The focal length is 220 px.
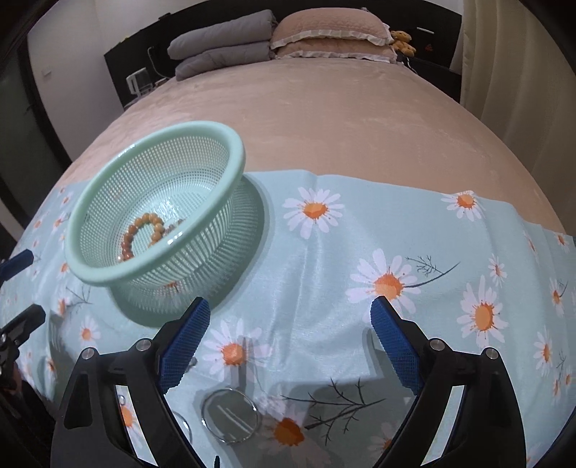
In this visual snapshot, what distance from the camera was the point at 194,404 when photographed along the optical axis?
0.12m

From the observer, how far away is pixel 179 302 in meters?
0.18

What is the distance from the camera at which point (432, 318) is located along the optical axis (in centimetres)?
14.2

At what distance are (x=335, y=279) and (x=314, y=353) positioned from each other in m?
0.06

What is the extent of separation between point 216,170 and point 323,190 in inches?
5.03

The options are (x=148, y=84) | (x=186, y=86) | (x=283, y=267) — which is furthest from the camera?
(x=148, y=84)

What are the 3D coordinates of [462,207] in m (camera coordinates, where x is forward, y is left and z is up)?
(0.190, -0.198, 0.036)

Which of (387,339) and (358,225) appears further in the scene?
(358,225)

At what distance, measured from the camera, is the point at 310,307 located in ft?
0.54

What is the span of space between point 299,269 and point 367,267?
0.06m

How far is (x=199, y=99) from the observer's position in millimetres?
520

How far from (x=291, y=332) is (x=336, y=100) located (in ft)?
1.47

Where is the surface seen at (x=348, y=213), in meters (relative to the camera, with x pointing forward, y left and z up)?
(0.203, -0.058, 0.025)

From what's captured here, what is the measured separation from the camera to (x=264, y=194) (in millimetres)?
237

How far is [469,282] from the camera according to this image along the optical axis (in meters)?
0.15

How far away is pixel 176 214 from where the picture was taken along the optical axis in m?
0.24

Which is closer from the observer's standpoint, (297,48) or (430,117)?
(430,117)

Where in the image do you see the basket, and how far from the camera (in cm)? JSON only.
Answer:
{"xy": [234, 143], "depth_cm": 17.8}

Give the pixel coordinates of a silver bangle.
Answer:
(230, 413)
